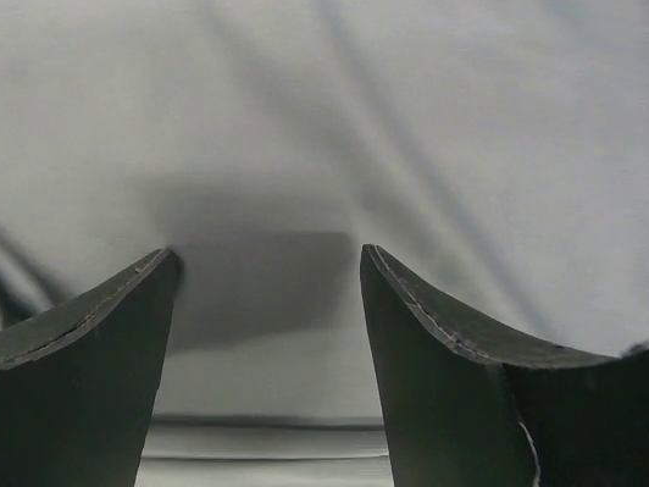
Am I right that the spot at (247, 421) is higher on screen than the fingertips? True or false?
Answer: false
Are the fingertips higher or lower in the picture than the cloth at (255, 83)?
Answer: lower
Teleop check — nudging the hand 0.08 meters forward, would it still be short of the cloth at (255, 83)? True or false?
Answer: false
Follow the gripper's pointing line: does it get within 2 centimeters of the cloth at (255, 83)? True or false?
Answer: false
